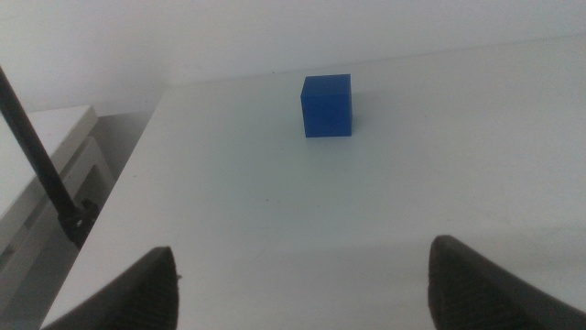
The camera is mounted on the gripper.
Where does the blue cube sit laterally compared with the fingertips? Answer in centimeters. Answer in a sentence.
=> For the fingers to line up with the blue cube, the hand should shift 3.1 centimetres to the right.
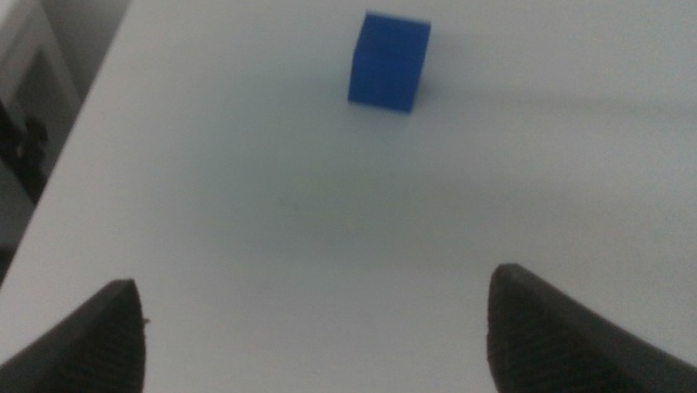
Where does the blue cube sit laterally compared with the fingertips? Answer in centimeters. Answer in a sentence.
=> For the fingers to line up with the blue cube, the hand should shift 5.4 centimetres to the right.
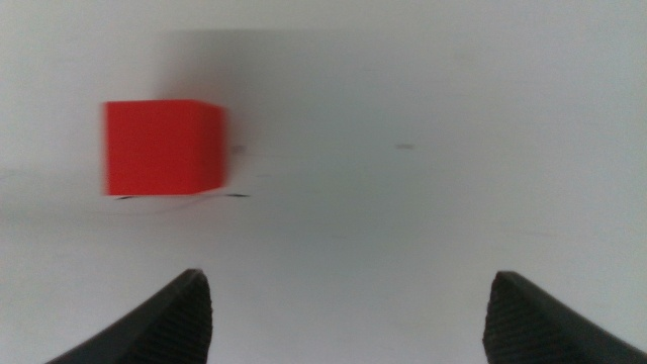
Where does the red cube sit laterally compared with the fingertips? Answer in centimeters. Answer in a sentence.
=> For the fingers to line up with the red cube, the hand should shift 8.8 centimetres to the left.
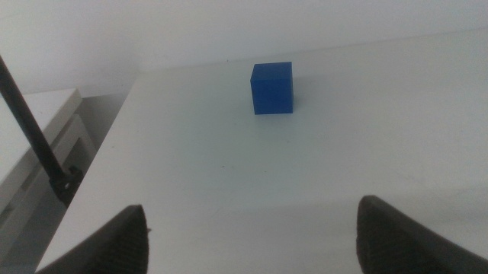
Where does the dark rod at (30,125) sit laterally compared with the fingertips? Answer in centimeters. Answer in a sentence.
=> For the fingers to line up with the dark rod at (30,125), the hand should shift 25.5 centimetres to the left.
